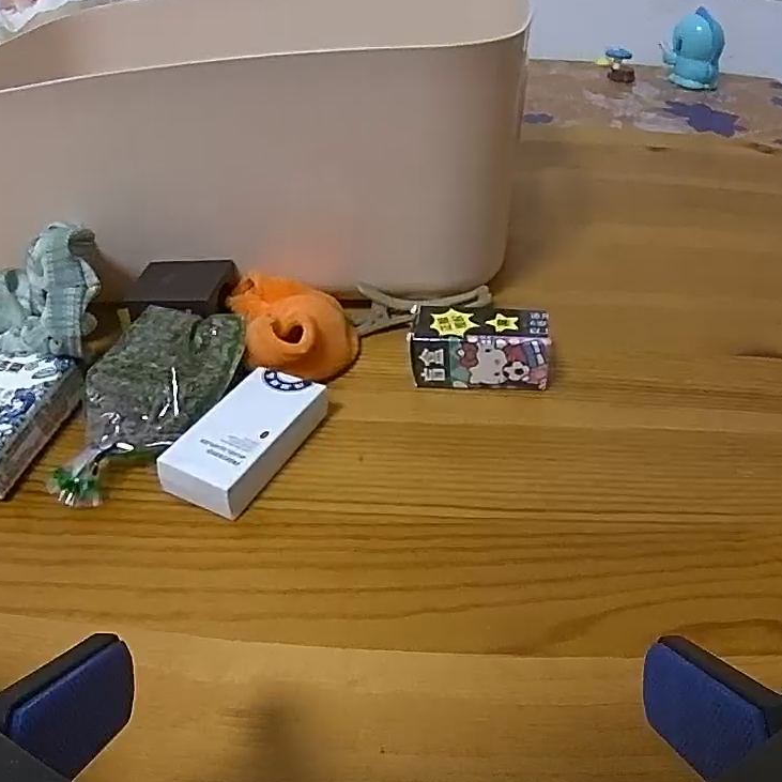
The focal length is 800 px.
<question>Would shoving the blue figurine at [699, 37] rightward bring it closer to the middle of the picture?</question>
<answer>No.</answer>
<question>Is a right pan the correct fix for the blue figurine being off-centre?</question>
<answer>Yes.</answer>
